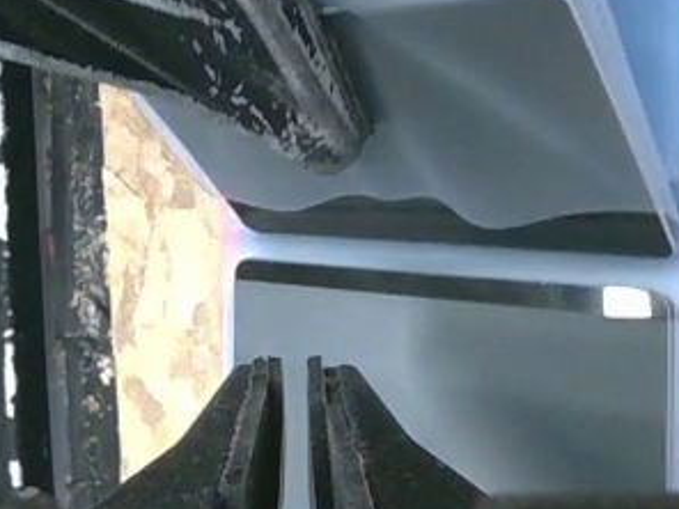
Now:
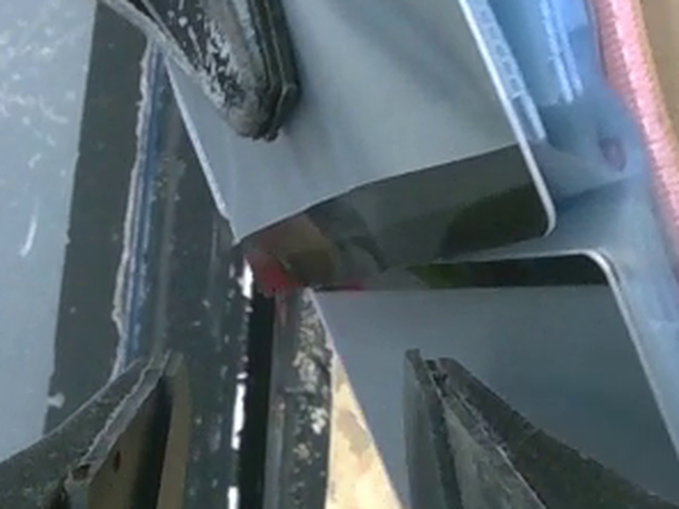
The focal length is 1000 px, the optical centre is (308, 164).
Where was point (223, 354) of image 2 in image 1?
out of view
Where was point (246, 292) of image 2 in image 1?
[1, 233]
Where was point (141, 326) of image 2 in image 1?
out of view
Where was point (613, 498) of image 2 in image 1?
on the gripper
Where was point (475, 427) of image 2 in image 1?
on the gripper
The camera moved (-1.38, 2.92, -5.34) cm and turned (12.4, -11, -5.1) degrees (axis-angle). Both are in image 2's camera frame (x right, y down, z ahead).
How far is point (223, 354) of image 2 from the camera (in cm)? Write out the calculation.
Match in image 1: out of view, so can't triangulate
Depth by eye ≈ 31.2 cm
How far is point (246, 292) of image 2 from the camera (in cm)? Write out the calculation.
Match in image 1: (1, 233)
Lens distortion: small
Without the rotation = (1, 233) rotated by (-12.4, 11, 5.1) degrees = (181, 431)
Shift in y = 431 - 292 = 139 px
Pixels from centre = 431 - 164 = 267 px
Depth = (focal length · move down - pixels from centre · move ahead) / shift = (1000 · 2.92 - 267 · (-5.34)) / 139 = (2920 - (-1425.78)) / 139 = 4345.78 / 139 = 31.3 cm
